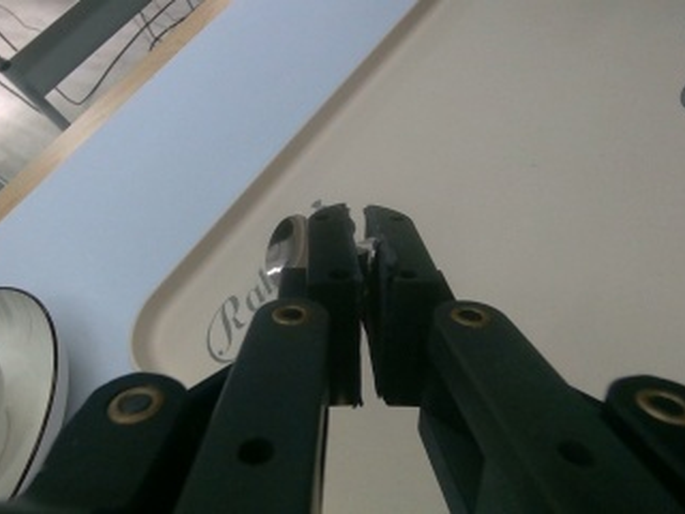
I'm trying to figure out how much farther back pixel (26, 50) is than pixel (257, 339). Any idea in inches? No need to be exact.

Roughly 53 in.

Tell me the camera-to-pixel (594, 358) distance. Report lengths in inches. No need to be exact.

Roughly 7 in.

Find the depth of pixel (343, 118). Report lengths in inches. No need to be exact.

Roughly 11 in.

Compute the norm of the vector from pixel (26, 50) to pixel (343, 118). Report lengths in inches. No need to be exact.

Roughly 64 in.

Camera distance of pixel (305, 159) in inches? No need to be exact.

Roughly 11 in.

